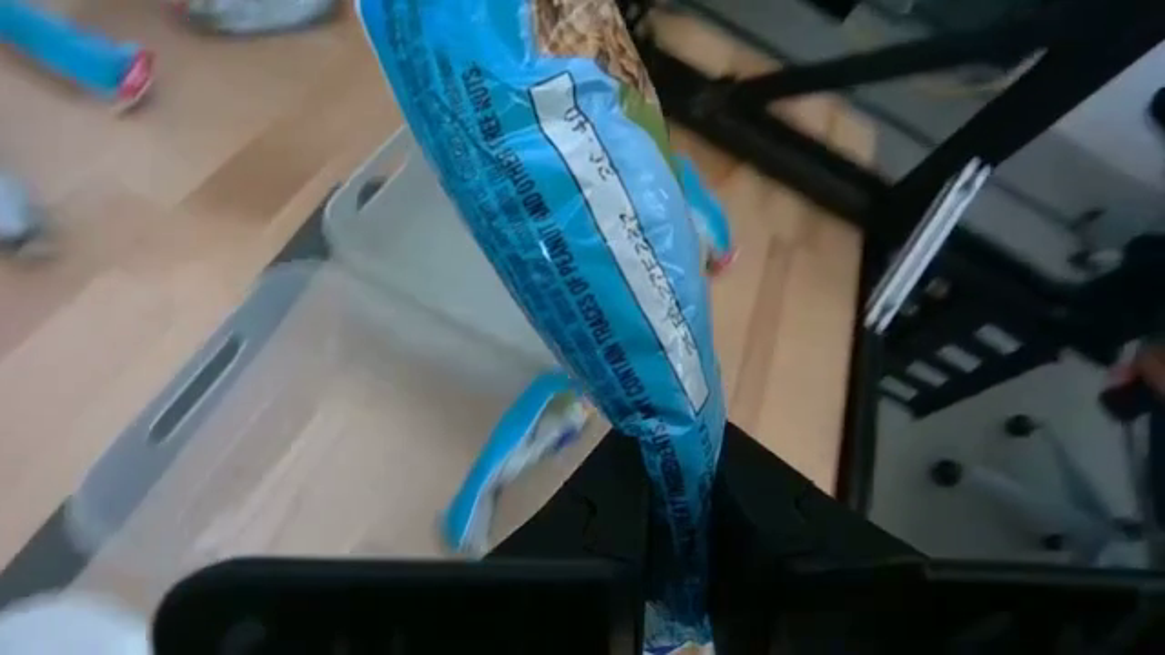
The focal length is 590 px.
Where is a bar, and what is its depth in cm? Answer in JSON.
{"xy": [583, 219], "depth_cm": 7.2}
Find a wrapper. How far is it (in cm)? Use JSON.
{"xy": [678, 457], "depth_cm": 8.0}
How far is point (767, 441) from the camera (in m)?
0.426
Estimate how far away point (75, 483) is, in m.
0.278
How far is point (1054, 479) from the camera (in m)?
1.666
